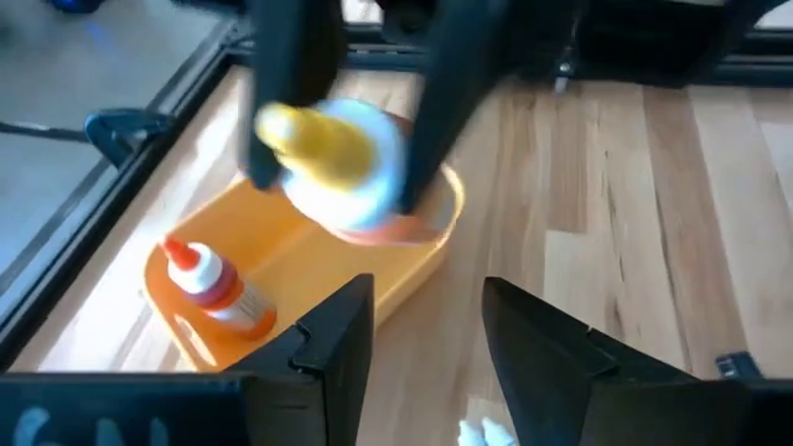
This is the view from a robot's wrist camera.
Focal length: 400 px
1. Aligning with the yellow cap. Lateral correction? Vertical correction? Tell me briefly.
Translate 0.024 metres to the left and 0.044 metres up.
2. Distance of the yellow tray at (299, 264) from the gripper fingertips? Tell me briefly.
Close to 0.261 metres.
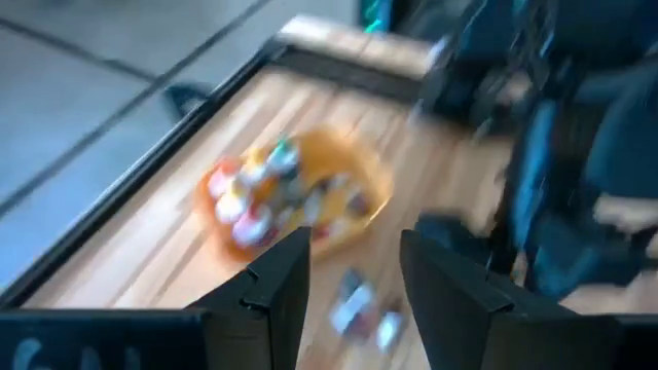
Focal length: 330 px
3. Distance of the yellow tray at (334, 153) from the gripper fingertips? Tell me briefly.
Close to 0.350 metres.
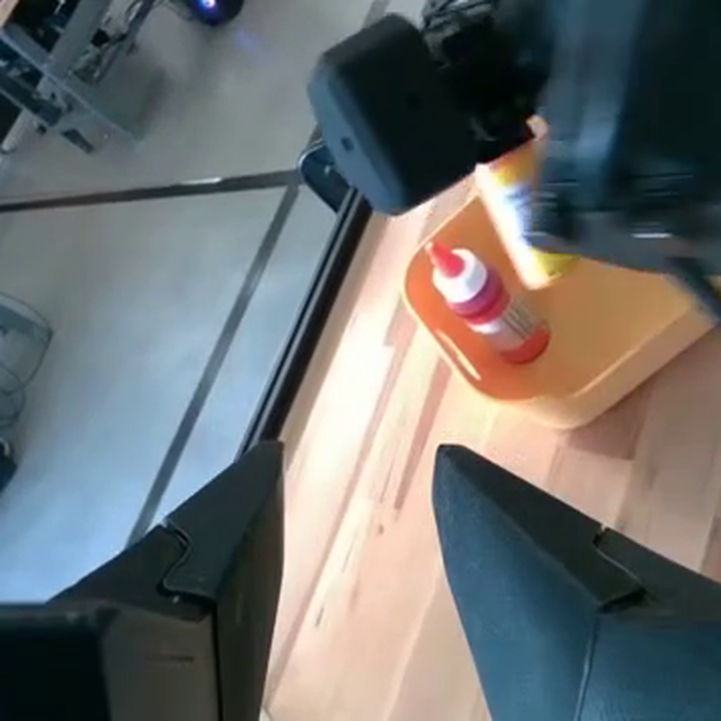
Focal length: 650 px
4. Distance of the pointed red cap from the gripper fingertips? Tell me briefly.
Close to 0.281 metres.
